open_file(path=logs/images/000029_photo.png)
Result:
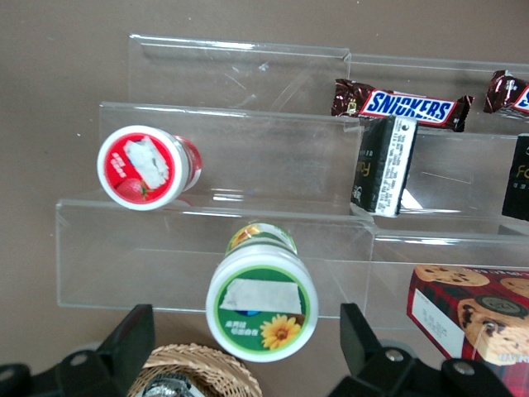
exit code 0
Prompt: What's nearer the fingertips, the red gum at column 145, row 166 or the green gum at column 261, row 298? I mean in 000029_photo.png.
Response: Pretty sure it's the green gum.

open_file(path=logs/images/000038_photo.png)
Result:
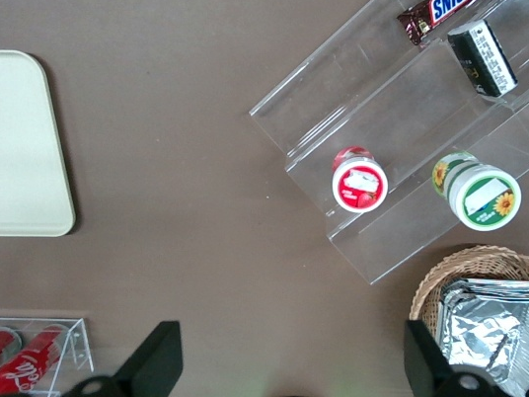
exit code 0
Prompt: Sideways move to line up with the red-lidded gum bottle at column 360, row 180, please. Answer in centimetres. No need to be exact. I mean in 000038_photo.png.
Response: Estimate: 5 cm right.

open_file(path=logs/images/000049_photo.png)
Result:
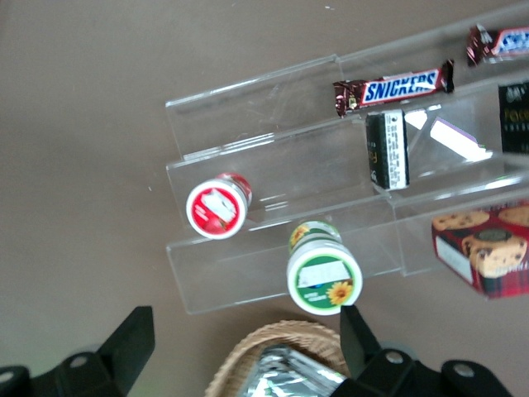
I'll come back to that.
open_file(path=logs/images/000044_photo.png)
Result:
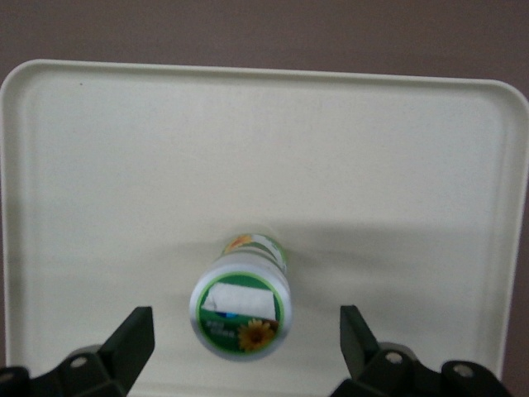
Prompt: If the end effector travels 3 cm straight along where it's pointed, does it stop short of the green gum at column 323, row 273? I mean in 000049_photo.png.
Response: yep

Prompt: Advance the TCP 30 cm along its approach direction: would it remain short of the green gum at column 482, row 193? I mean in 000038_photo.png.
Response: nope

